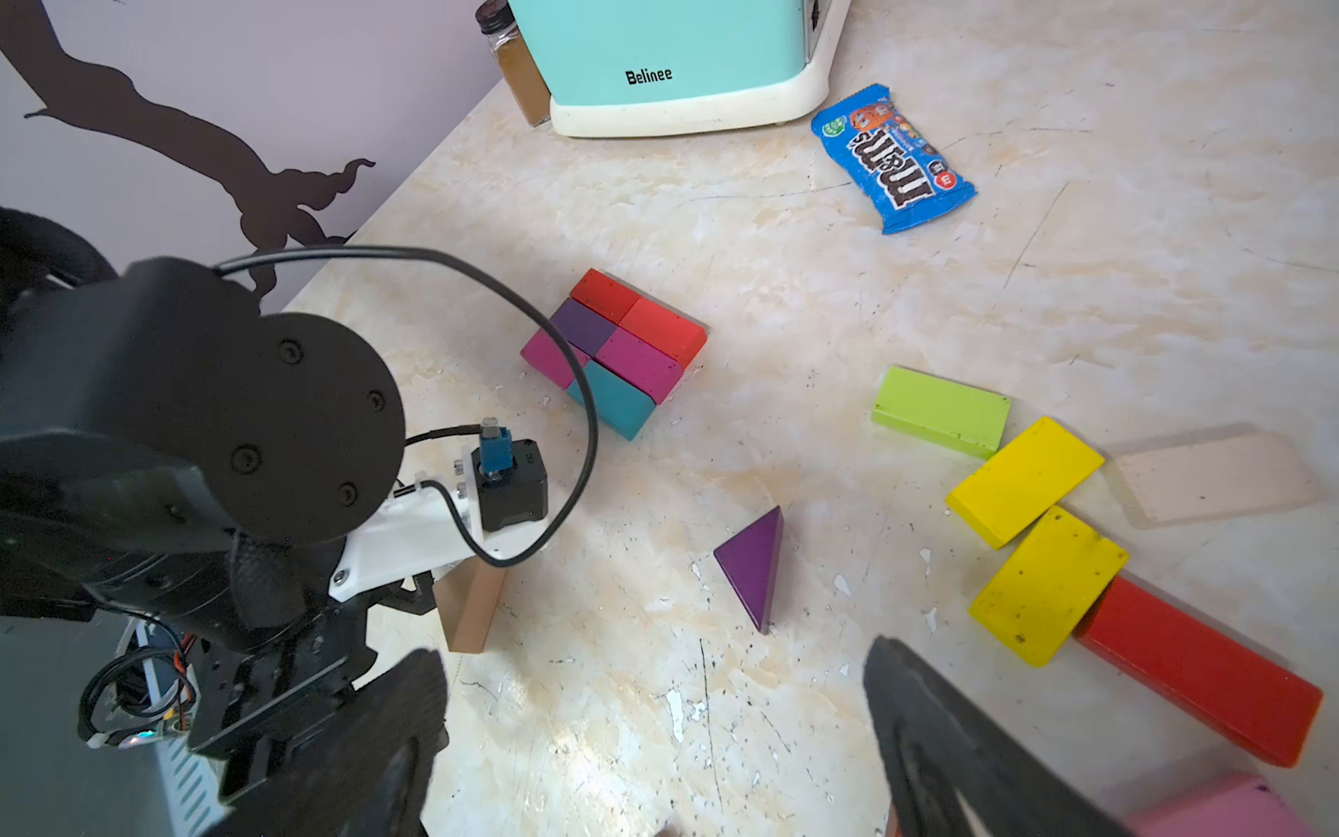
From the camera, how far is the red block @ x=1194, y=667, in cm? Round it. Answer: Roughly 18 centimetres from the viewpoint.
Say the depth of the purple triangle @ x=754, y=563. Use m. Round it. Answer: It's 0.23 metres away.
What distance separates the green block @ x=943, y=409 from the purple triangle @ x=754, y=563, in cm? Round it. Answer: It's about 13 centimetres.
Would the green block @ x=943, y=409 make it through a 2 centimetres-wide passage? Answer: no
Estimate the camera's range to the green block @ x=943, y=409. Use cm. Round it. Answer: Estimated at 25 centimetres.
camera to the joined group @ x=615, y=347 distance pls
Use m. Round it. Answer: Around 0.34 metres.
